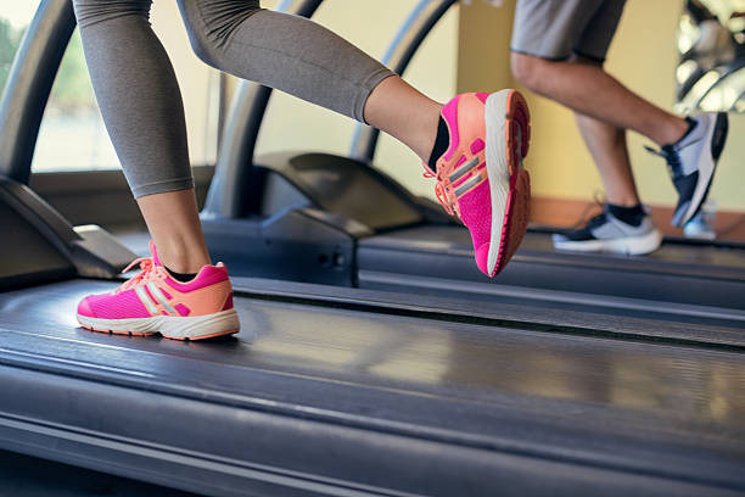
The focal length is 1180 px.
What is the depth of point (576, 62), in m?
2.716
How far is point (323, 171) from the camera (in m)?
3.495
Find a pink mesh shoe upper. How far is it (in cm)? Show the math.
Position in the image: (162, 294)
Edges: (78, 305), (230, 285)
Size in the image = sqrt((230 - 78)^2 + (305 - 285)^2) = 153 px
True size: about 23.5 cm
Distance from the camera = focal length * true size / size in the image = 1180 * 23.5 / 153 = 181.2 cm
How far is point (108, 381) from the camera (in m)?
1.662
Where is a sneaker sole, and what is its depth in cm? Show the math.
Position in the image: (507, 173)
Edges: (499, 271), (509, 90)
Size in the image = sqrt((509 - 499)^2 + (271 - 90)^2) = 181 px
True size: about 25.6 cm
Distance from the camera = focal length * true size / size in the image = 1180 * 25.6 / 181 = 166.9 cm
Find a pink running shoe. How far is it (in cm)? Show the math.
Position in the image: (486, 173)
Edges: (483, 93), (493, 275)
Size in the image = sqrt((493 - 483)^2 + (275 - 93)^2) = 182 px
True size: about 26.1 cm
Distance from the camera = focal length * true size / size in the image = 1180 * 26.1 / 182 = 169.2 cm
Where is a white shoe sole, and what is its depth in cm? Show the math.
Position in the image: (497, 168)
Edges: (489, 273), (502, 90)
Size in the image = sqrt((502 - 489)^2 + (273 - 90)^2) = 183 px
True size: about 25.8 cm
Distance from the camera = focal length * true size / size in the image = 1180 * 25.8 / 183 = 166.4 cm
